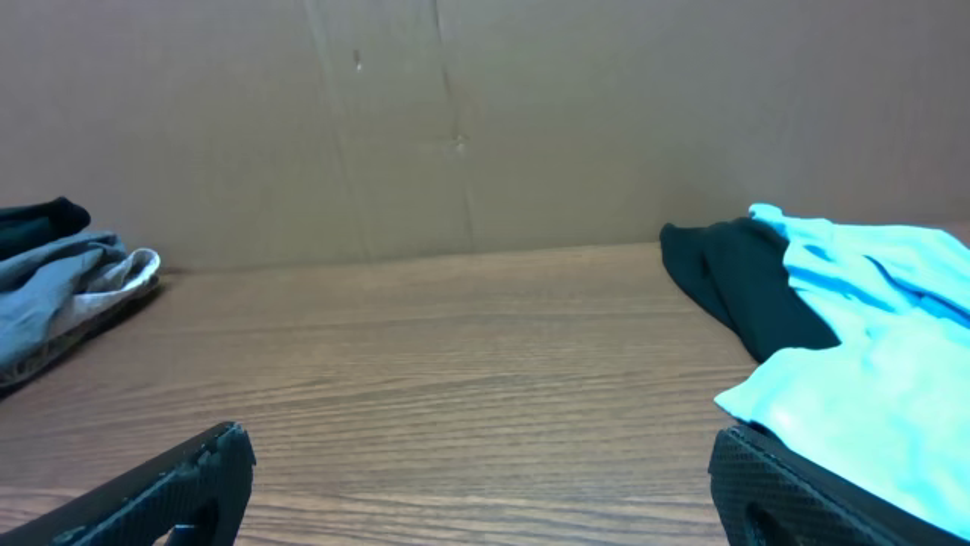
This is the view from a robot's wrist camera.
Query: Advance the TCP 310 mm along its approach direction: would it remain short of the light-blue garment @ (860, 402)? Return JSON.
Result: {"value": false}
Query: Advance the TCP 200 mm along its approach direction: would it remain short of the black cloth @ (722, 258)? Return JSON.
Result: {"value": true}
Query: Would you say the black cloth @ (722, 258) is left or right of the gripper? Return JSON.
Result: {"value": "right"}
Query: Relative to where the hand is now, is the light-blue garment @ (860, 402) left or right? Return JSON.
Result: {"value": "right"}
